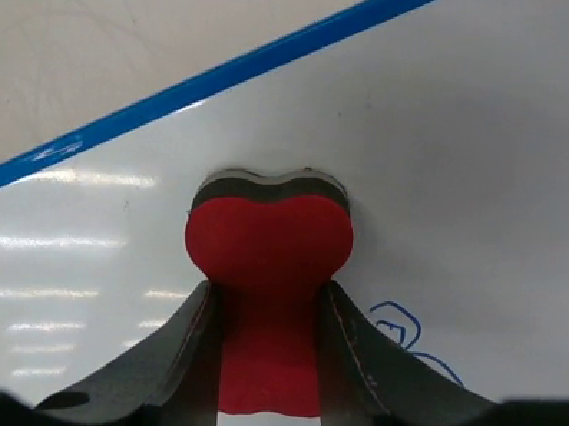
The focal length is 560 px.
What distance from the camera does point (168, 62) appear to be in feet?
1.03

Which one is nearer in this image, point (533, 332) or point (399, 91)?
point (399, 91)

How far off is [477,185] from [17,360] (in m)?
0.15

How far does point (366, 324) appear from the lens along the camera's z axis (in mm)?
110

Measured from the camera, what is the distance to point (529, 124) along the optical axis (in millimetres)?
136

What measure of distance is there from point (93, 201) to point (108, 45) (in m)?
0.20

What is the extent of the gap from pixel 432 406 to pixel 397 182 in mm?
82

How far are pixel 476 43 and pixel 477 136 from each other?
0.02 meters

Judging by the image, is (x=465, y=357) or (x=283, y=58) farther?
(x=465, y=357)

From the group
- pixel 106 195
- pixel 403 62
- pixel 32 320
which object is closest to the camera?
pixel 403 62

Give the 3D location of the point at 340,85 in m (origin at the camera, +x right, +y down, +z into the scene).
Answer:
(0.013, -0.030, 0.135)

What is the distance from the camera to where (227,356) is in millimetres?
151

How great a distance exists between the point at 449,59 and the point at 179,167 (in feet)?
0.23

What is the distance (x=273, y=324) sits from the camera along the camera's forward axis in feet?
0.48

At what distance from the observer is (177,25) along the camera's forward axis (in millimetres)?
315

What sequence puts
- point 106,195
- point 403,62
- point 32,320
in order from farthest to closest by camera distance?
point 32,320, point 106,195, point 403,62

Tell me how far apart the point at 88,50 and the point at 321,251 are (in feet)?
0.84

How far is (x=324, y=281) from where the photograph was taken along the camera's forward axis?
13.9cm

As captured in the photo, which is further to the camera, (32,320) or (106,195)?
(32,320)

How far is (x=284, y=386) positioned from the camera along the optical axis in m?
0.16

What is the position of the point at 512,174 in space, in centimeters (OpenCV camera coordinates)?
(5.7, -1.0, 14.2)

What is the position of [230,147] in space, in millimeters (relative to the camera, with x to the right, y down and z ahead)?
(-14, -17, 143)

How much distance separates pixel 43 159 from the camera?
14.7 cm
